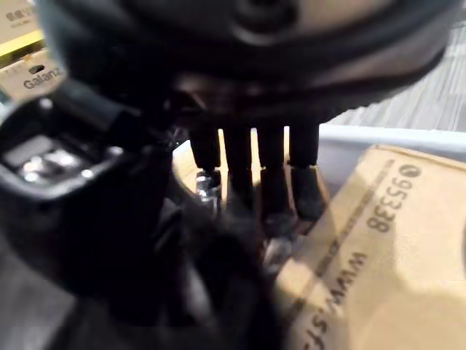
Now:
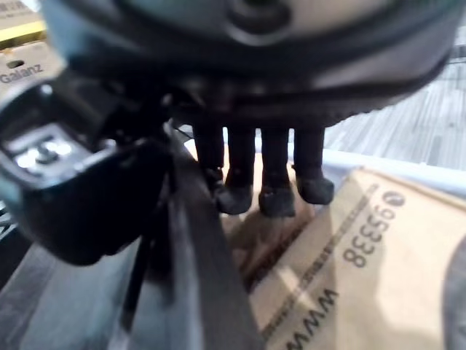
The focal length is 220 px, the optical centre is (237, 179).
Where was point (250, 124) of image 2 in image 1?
on the gripper
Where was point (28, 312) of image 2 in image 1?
hidden
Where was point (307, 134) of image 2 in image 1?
on the gripper
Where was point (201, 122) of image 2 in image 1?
on the gripper
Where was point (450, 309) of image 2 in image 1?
out of view
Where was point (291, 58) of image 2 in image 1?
on the gripper
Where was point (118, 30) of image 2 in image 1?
on the gripper
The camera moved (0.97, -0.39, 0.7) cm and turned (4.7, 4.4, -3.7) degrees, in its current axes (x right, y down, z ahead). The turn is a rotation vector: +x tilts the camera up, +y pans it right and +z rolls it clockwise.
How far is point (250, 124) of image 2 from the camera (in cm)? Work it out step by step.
Match in image 1: it moves with the camera, so can't triangulate
Estimated depth ≈ 6.8 cm
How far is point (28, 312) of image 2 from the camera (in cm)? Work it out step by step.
Match in image 1: hidden, so can't triangulate
Estimated depth ≈ 11.2 cm
